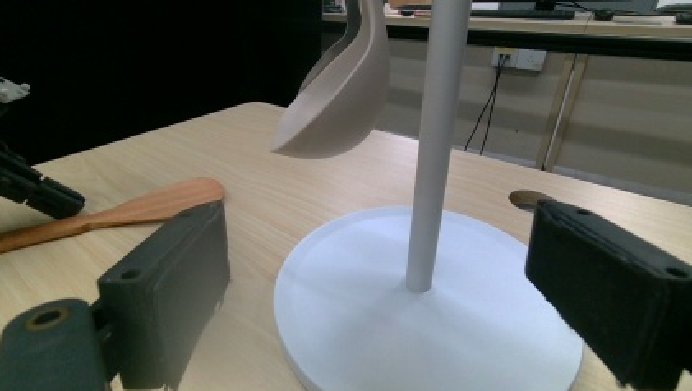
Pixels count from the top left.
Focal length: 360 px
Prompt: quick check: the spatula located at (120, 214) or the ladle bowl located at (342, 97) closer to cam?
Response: ladle bowl

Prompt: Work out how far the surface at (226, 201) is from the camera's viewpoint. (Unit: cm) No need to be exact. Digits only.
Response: 38

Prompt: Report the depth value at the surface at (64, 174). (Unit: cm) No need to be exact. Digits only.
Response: 45

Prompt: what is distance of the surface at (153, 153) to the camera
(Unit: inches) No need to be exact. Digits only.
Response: 20

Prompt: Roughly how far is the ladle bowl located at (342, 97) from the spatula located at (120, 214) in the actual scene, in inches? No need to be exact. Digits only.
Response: 13

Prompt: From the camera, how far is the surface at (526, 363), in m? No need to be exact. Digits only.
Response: 0.20

